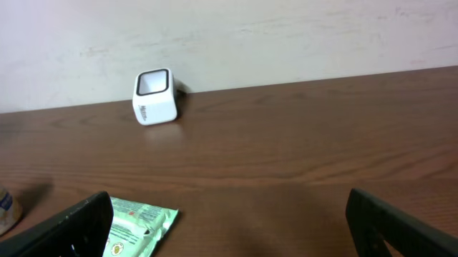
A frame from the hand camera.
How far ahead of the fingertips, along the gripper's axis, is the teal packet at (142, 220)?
Close to 11.9 cm.

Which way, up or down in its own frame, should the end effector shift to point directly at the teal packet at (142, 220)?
The gripper should go down.

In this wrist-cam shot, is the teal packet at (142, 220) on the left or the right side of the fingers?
Left for the teal packet at (142, 220).

